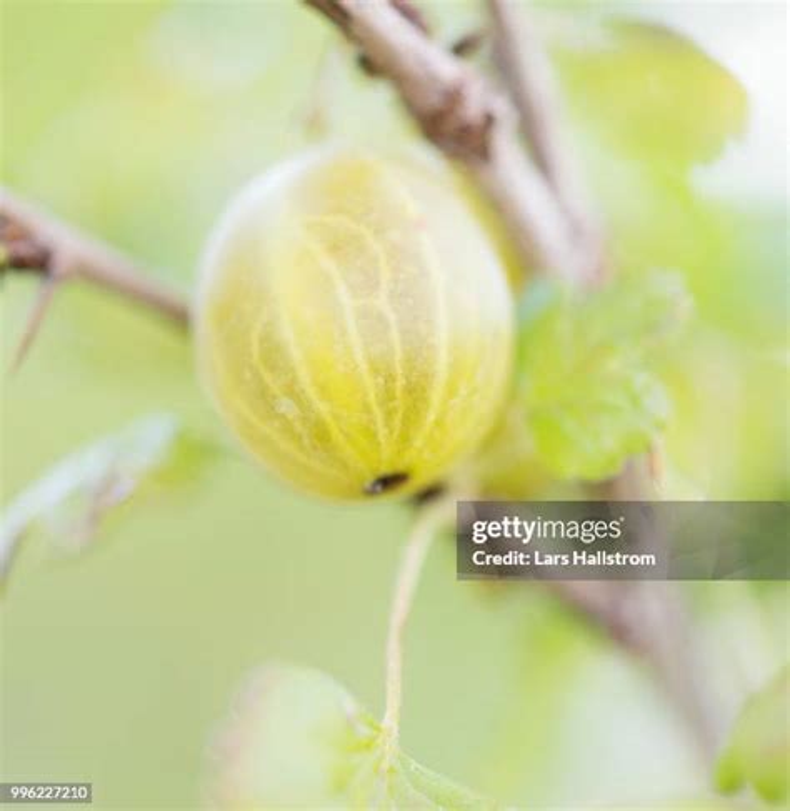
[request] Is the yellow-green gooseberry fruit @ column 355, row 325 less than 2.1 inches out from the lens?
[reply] No.
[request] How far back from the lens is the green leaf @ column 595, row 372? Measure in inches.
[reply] 4.4 inches.
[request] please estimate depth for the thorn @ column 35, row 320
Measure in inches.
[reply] 4.3 inches.
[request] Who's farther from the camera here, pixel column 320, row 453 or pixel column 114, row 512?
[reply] Pixel column 114, row 512.
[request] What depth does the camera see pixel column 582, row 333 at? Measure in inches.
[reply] 4.4 inches.
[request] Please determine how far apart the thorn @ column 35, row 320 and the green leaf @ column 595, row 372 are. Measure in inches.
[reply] 1.3 inches.
